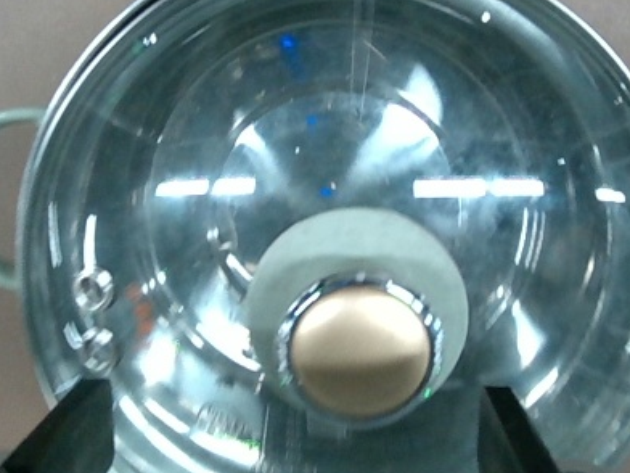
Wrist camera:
Find the true width of the copper-coloured knob. Measure in centimetres. Number only.

3.8

So how far away from us is the copper-coloured knob in this picture? Measure in centimetres. Number only.

17.2

